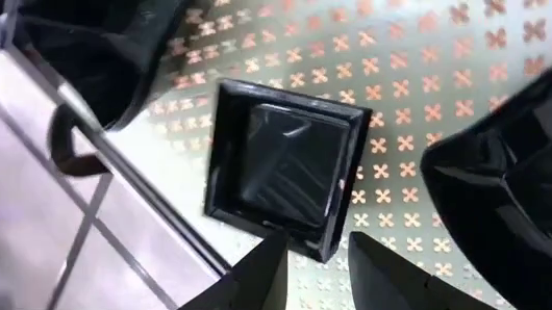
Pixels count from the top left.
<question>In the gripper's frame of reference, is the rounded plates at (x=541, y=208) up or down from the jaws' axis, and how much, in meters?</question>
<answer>Jog 0.013m up.</answer>
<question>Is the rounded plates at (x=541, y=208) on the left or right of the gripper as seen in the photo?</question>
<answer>Should be right.</answer>
